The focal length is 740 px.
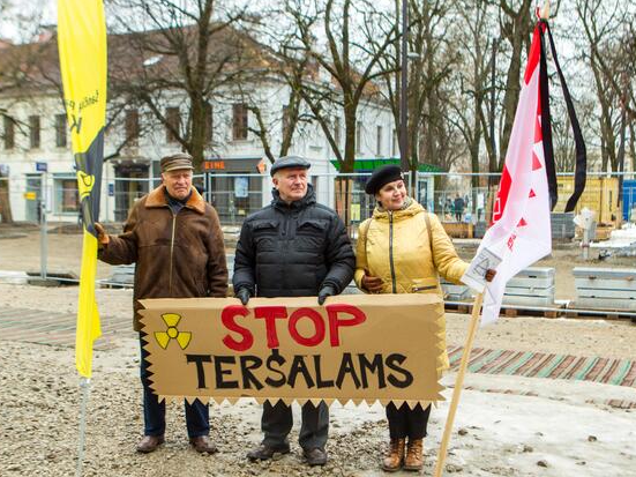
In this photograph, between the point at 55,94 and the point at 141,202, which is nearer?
the point at 141,202

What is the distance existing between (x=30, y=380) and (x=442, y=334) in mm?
4013

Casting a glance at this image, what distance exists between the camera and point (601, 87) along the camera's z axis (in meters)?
28.8

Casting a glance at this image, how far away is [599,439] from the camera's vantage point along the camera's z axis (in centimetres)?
510

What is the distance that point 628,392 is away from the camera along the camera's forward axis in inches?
258

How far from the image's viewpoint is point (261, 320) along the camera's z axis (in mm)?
4391

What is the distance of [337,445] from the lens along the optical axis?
4935 millimetres

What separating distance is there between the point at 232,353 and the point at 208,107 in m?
20.5

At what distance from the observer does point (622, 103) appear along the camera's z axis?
23763 millimetres

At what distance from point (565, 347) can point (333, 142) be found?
19.1 m

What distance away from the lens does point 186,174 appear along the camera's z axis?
4773 mm

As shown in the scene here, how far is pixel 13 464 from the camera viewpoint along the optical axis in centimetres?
446

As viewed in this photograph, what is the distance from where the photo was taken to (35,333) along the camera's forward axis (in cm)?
898

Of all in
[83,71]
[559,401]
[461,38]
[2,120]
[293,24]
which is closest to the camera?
[83,71]

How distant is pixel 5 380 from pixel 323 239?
360cm

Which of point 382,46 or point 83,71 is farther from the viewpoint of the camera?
point 382,46

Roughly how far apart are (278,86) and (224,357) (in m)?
25.3

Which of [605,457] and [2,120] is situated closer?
[605,457]

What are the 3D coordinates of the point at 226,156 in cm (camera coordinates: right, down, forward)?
(-496, -445, 4007)

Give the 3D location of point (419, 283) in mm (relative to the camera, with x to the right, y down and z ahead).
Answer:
(605, 269, 4418)

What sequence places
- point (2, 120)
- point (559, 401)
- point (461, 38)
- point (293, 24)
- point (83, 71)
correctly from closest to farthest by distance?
1. point (83, 71)
2. point (559, 401)
3. point (293, 24)
4. point (461, 38)
5. point (2, 120)

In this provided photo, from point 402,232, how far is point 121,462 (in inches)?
88.7

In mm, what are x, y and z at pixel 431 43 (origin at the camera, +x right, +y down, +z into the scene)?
(4203, -7257, 27729)
